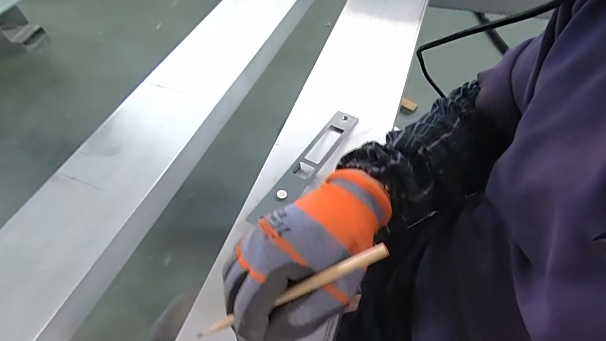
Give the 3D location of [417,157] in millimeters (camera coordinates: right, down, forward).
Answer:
(101, -12, 317)

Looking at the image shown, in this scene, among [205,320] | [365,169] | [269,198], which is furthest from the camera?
[269,198]

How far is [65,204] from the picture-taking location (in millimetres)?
479

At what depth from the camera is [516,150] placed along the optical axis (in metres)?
0.276

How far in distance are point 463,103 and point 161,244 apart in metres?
0.951

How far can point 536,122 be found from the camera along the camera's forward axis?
0.261 metres

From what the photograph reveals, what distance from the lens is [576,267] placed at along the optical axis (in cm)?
20.2

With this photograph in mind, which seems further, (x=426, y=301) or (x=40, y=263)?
(x=40, y=263)

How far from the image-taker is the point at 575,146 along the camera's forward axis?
221mm

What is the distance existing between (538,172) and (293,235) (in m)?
0.172

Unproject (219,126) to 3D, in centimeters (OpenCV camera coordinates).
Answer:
(-13.7, -7.2, 59.2)

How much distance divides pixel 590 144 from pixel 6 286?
567mm

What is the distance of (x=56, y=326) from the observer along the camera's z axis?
403 millimetres

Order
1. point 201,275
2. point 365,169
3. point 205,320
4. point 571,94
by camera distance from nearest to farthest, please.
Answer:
point 571,94 → point 365,169 → point 205,320 → point 201,275

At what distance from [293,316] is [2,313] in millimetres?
356

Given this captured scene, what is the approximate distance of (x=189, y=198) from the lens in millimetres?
1091

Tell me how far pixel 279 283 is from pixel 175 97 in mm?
493

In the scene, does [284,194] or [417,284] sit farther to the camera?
[284,194]

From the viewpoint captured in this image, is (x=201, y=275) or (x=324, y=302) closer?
(x=324, y=302)

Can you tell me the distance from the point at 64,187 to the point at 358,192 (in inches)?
16.60

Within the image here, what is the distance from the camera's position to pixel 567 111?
0.236 meters

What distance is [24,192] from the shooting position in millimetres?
1223

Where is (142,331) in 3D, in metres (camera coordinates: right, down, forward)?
(-0.405, 0.405, 0.905)
